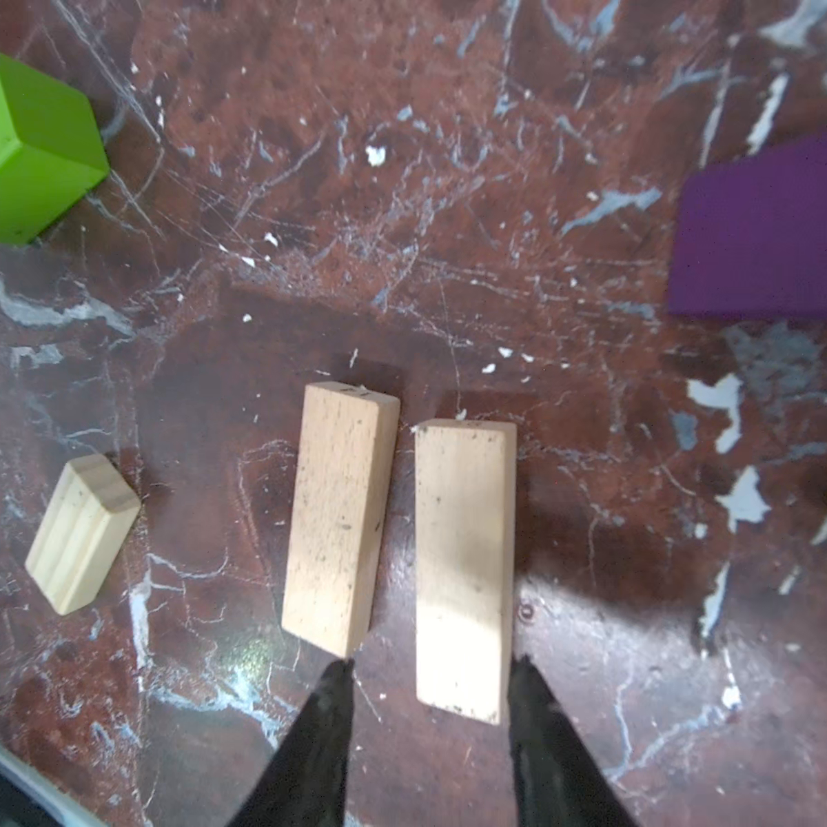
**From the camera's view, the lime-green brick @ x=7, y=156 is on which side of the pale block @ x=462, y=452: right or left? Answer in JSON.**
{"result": "left"}

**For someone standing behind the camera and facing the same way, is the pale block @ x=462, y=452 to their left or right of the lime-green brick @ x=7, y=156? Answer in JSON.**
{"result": "right"}

